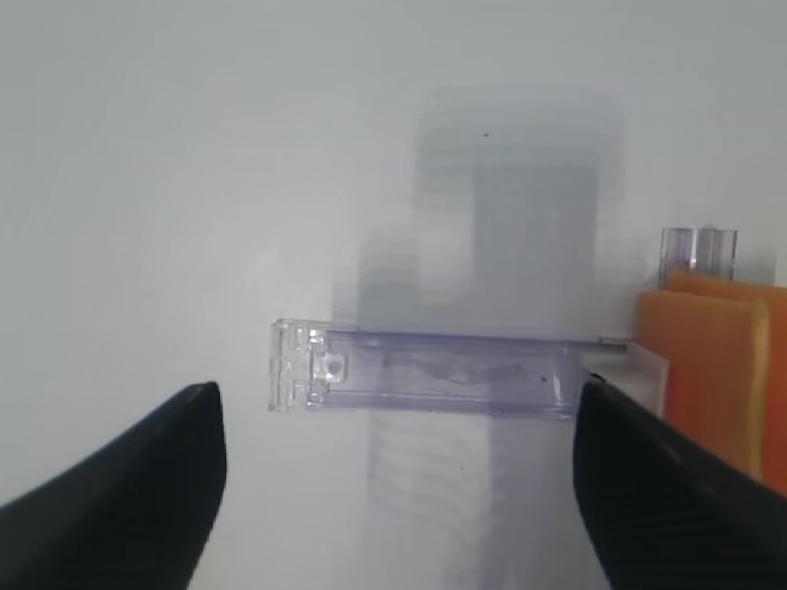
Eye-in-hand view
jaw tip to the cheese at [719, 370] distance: 11.8 centimetres.
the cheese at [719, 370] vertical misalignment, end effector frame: Down: 2.7 centimetres.
